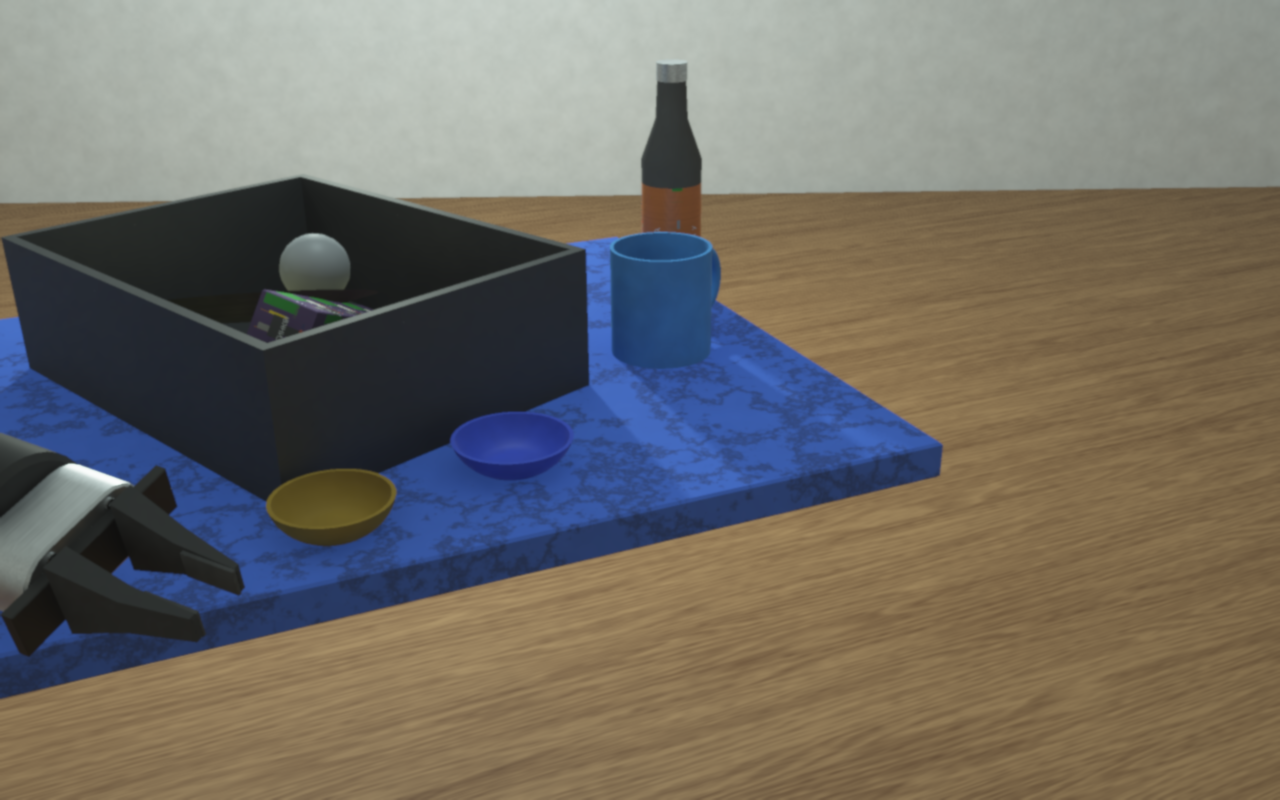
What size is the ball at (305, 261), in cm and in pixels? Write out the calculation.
Physical span ≈ 5.4 cm
Endpoints: (280, 263), (348, 260)
Span in the image = √((348 − 280)² + (263 − 260)²) = 68 px
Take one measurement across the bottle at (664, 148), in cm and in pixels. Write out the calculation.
Physical span ≈ 5.0 cm
Endpoints: (645, 148), (697, 148)
Span in the image = 697 − 645 = 52 px
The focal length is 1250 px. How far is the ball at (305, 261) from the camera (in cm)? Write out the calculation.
Depth = focal length × physical span ÷ span in the image = 1250 × 5.4 ÷ 68 = 99.3 cm
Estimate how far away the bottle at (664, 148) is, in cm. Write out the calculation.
Depth = focal length × physical span ÷ span in the image = 1250 × 5.0 ÷ 52 = 120.2 cm
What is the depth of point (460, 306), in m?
0.932
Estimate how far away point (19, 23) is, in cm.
385.7
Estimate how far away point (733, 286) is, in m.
3.245
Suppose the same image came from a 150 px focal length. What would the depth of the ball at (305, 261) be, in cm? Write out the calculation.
Depth = focal length × physical span ÷ span in the image = 150 × 5.4 ÷ 68 = 11.9 cm
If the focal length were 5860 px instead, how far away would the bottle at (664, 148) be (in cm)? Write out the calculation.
Depth = focal length × physical span ÷ span in the image = 5860 × 5.0 ÷ 52 = 563.5 cm
